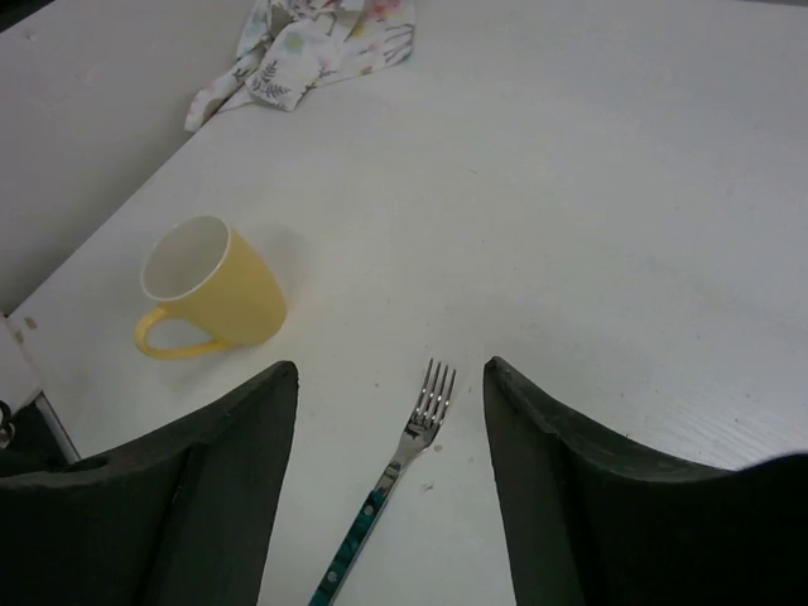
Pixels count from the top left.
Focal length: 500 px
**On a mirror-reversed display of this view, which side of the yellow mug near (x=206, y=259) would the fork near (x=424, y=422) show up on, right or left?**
left

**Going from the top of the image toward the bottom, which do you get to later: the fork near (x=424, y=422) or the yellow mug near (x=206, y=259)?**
the fork

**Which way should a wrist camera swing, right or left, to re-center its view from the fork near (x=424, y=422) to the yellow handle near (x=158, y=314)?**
left

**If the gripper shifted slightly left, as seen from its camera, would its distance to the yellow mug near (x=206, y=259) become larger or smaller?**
smaller

